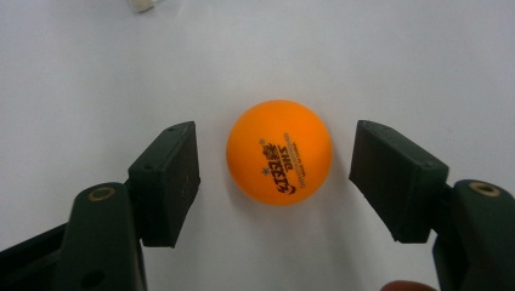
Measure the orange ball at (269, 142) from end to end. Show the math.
Physical size ≈ 3.6 cm
Edge pixels: (242, 115), (316, 189)
Apparent size = sqrt((316 - 242)^2 + (189 - 115)^2) = 105 px
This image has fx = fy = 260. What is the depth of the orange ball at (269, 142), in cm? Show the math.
Distance from the camera = focal length * physical size / apparent size = 260 * 3.6 / 105 = 8.9 cm
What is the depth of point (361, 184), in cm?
9.3
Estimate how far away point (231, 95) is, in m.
0.126
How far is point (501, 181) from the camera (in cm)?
11.8
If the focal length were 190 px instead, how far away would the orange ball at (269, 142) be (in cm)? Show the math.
Distance from the camera = focal length * physical size / apparent size = 190 * 3.6 / 105 = 6.5 cm
